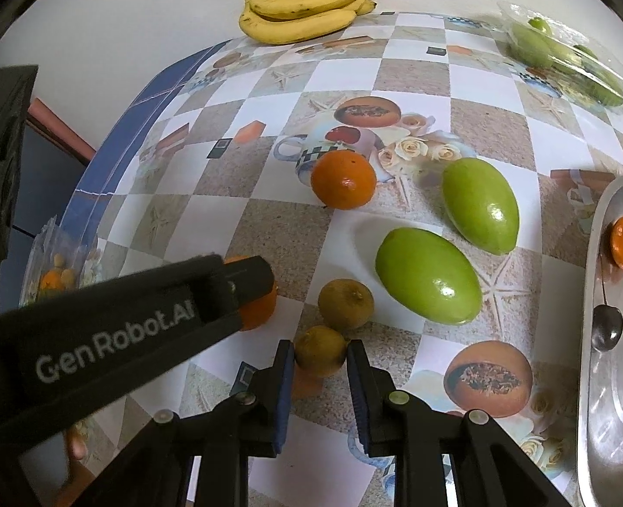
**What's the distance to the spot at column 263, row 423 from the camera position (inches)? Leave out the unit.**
2.6

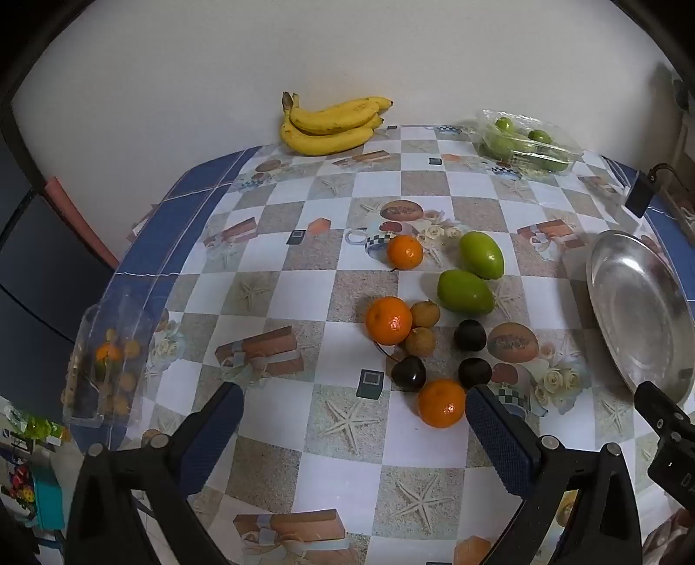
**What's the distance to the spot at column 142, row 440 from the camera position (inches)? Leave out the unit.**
8.5

